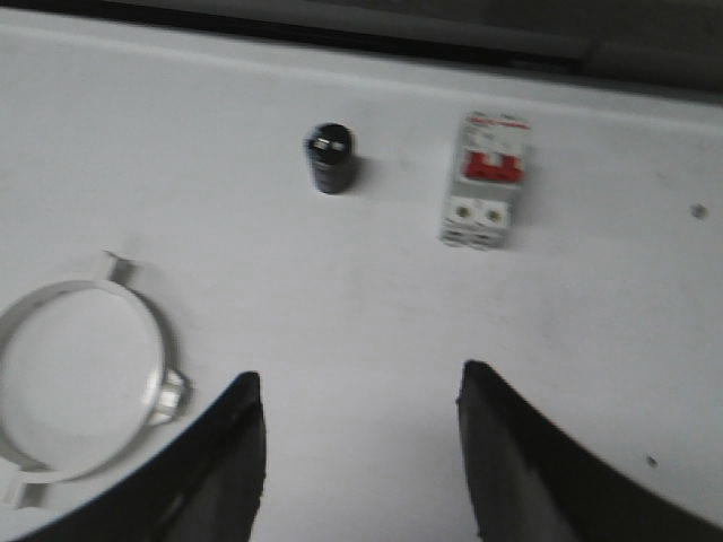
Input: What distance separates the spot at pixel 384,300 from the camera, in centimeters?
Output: About 35.9 cm from the camera.
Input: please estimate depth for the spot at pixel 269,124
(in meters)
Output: I'd say 0.397 m.
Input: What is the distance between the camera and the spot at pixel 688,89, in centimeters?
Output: 40.1 cm, roughly.
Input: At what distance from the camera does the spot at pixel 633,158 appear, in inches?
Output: Close to 15.2 in.
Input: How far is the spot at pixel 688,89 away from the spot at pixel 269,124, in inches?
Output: 11.8 in
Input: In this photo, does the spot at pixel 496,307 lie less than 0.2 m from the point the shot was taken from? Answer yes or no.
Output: no
